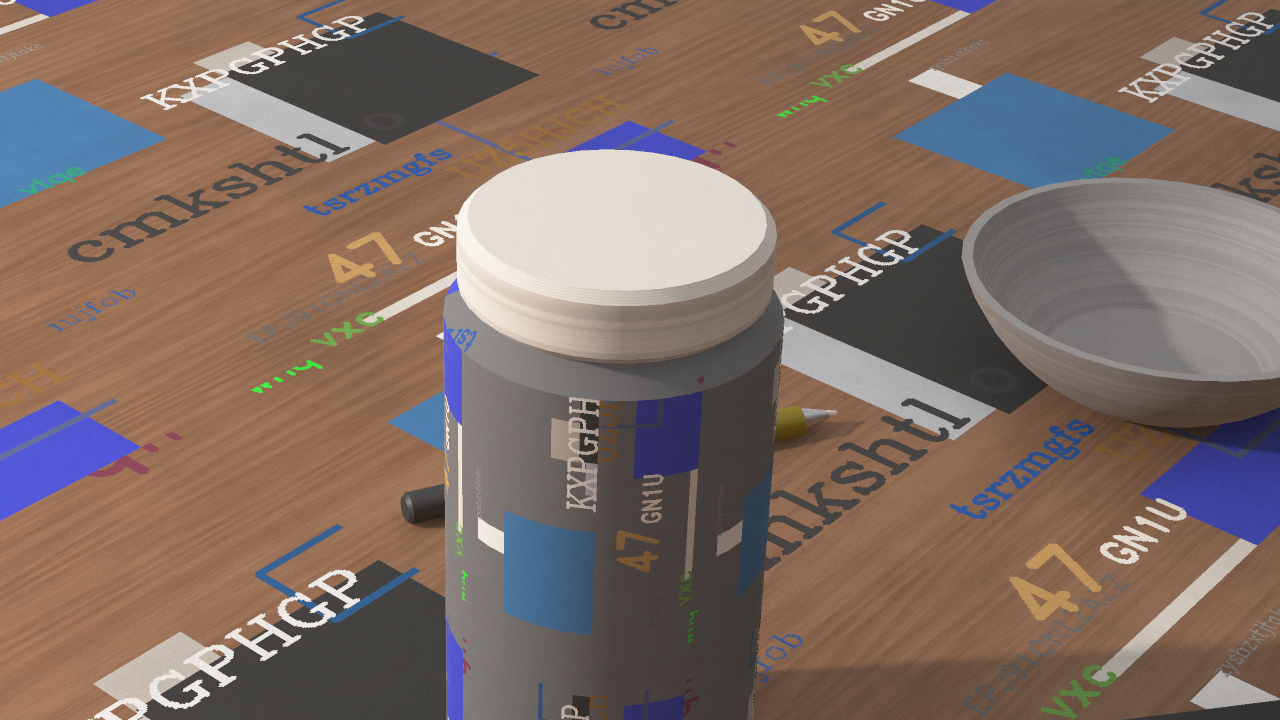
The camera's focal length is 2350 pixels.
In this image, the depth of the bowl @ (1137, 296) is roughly 68.1 centimetres.
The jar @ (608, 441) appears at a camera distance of 42.1 centimetres.
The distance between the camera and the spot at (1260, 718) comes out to 51.7 centimetres.
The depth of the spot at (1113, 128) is 79.1 centimetres.
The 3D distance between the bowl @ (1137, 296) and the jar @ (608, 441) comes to 30.1 centimetres.
